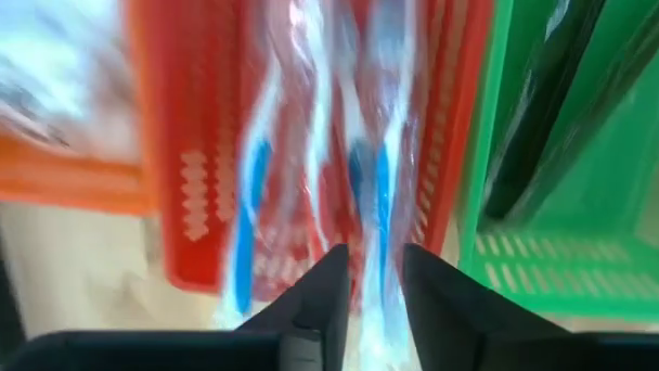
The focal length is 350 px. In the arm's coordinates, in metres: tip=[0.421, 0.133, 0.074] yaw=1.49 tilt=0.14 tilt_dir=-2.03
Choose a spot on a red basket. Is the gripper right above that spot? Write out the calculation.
Red basket: pixel (191, 206)
Going straight down, the gripper lands at: (384, 231)
Gap right in the picture: about -0.083 m
Gap up in the picture: about 0.004 m
Picture right, in the arm's axes = (cos(yaw), sin(yaw)) = (cos(1.49), sin(1.49)) = (0.081, 0.997)
Picture up, in the arm's axes = (-sin(yaw), cos(yaw)) = (-0.997, 0.081)
Move = gap right * picture right + gap up * picture up = -0.083 * (0.081, 0.997) + 0.004 * (-0.997, 0.081) = (-0.011, -0.082) m
New position = tip + move = (0.421, 0.133) + (-0.011, -0.082) = (0.410, 0.051) m
Distance to move = sqrt((-0.011)^2 + (-0.082)^2) = 0.083 m
Lined up (within 0.02 m)? 0.083 >= 0.02, so no
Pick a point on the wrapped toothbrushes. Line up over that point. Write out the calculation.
Wrapped toothbrushes: pixel (363, 163)
Going straight down, the gripper lands at: (384, 231)
Gap right in the picture: about -0.009 m
Gap up in the picture: about 0.023 m
Picture right, in the arm's axes = (cos(yaw), sin(yaw)) = (cos(1.49), sin(1.49)) = (0.081, 0.997)
Picture up, in the arm's axes = (-sin(yaw), cos(yaw)) = (-0.997, 0.081)
Move = gap right * picture right + gap up * picture up = -0.009 * (0.081, 0.997) + 0.023 * (-0.997, 0.081) = (-0.024, -0.007) m
New position = tip + move = (0.421, 0.133) + (-0.024, -0.007) = (0.397, 0.126) m
Distance to move = sqrt((-0.024)^2 + (-0.007)^2) = 0.025 m
Lined up before the move (within 0.02 m)? 0.025 >= 0.02, so no
